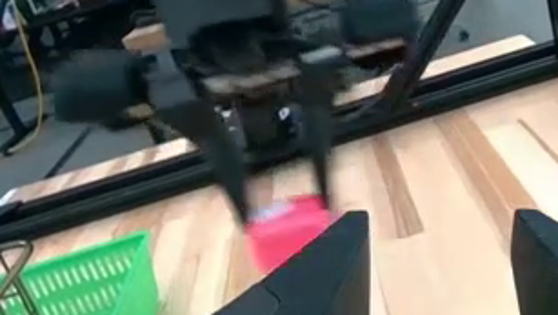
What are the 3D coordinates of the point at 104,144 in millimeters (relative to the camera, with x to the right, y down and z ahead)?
(-1005, -80, 3742)

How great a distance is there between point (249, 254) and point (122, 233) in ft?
0.621

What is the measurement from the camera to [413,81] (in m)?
0.648

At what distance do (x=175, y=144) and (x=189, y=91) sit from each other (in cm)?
54.7

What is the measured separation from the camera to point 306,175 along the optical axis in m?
0.638

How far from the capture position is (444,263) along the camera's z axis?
16.80 inches

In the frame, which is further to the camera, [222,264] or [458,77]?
[458,77]

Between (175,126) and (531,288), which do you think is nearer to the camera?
(531,288)

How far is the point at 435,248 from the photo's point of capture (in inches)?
17.60

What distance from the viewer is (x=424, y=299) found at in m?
0.401

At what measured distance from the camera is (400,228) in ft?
1.607

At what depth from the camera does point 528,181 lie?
0.481 m

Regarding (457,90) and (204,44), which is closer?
(204,44)

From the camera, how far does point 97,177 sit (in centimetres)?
82.9

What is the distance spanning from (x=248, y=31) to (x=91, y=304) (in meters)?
0.323

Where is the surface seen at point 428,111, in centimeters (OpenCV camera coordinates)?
(17.3, -5.2, 66.4)

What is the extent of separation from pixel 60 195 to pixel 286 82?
1.728 ft

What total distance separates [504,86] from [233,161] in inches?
17.31

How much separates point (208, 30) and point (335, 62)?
0.071 m

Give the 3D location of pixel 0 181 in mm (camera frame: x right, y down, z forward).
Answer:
(-1584, 132, 3791)

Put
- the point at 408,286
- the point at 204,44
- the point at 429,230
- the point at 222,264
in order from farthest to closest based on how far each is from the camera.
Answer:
1. the point at 222,264
2. the point at 429,230
3. the point at 408,286
4. the point at 204,44

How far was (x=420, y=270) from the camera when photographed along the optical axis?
43.1cm

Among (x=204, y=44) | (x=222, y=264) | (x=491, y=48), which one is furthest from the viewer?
(x=491, y=48)
